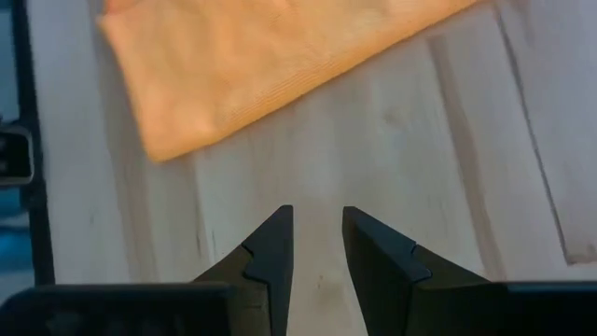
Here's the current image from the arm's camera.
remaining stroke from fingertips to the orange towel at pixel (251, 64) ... 0.135 m.
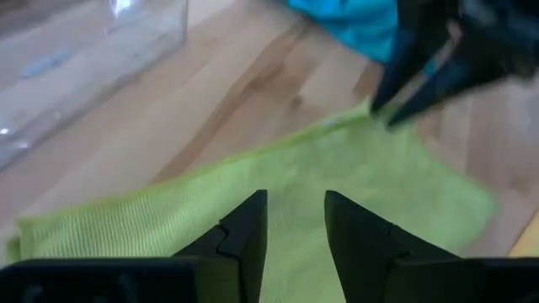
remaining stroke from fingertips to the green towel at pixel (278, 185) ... 0.088 m.
